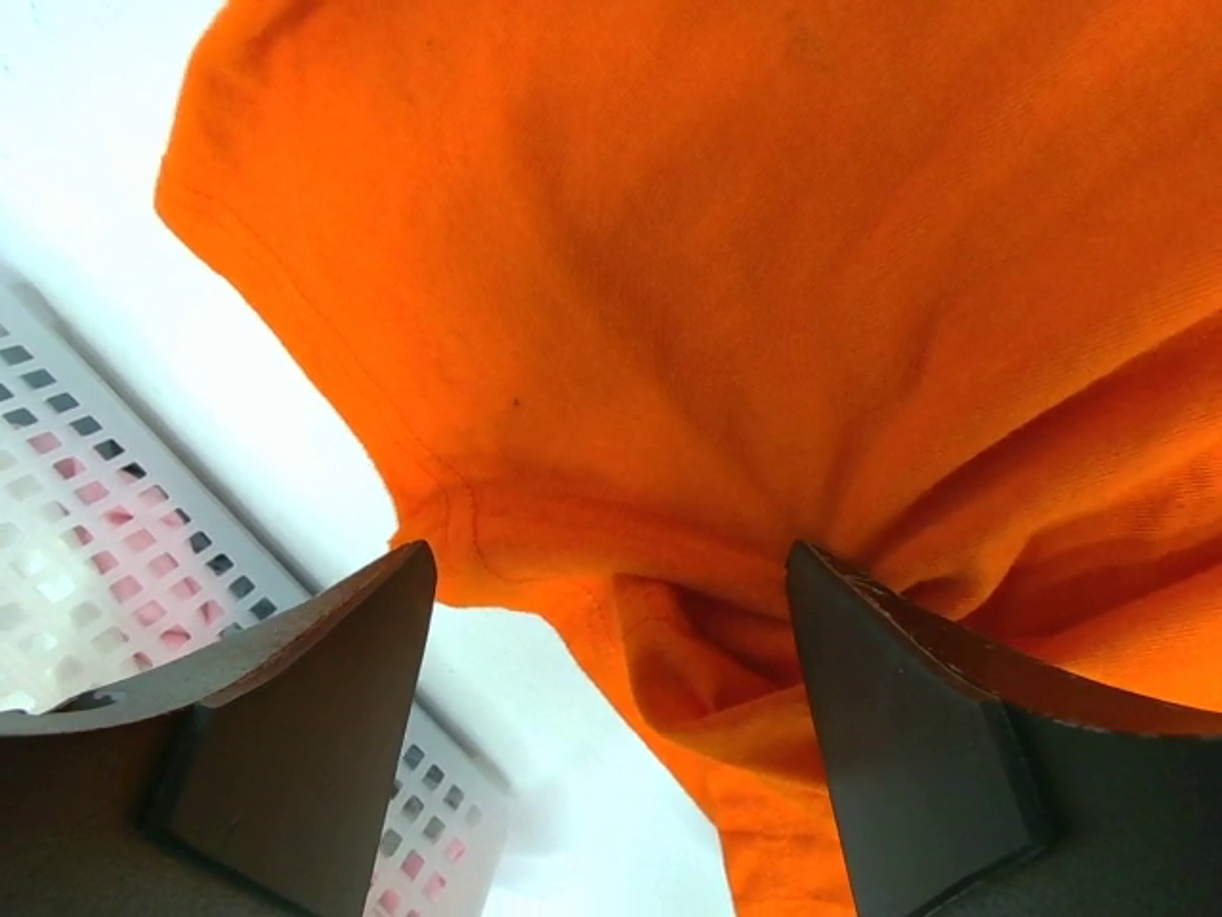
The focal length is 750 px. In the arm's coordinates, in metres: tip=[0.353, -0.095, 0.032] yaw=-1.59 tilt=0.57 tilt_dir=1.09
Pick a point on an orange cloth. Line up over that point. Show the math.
Orange cloth: at (663, 291)
Where the gripper would land: (640, 516)
Gap right in the image ~ 0.000 m
Gap up in the image ~ 0.049 m
Image right, in the arm's axes = (cos(yaw), sin(yaw)) = (cos(-1.59), sin(-1.59)) = (-0.019, -1.000)
Image up, in the arm's axes = (-sin(yaw), cos(yaw)) = (1.000, -0.019)
Move = gap right * image right + gap up * image up = 0.000 * (-0.019, -1.000) + 0.049 * (1.000, -0.019) = (0.049, -0.001) m
Goal = tip + move = (0.353, -0.095) + (0.049, -0.001) = (0.402, -0.096) m
Distance to move = sqrt(0.049**2 + (-0.001)**2) = 0.049 m
Lined up before moving (within 0.02 m)? 0.049 >= 0.02, so no
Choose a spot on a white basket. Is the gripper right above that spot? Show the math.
White basket: at (128, 568)
Where the gripper would land: (640, 516)
Gap right in the image ~ -0.158 m
Gap up in the image ~ -0.058 m
Image right, in the arm's axes = (cos(yaw), sin(yaw)) = (cos(-1.59), sin(-1.59)) = (-0.019, -1.000)
Image up, in the arm's axes = (-sin(yaw), cos(yaw)) = (1.000, -0.019)
Move = gap right * image right + gap up * image up = -0.158 * (-0.019, -1.000) + (-0.058) * (1.000, -0.019) = (-0.055, 0.159) m
Goal = tip + move = (0.353, -0.095) + (-0.055, 0.159) = (0.298, 0.064) m
Distance to move = sqrt((-0.055)**2 + 0.159**2) = 0.168 m
Lined up (within 0.02 m)? 0.168 >= 0.02, so no
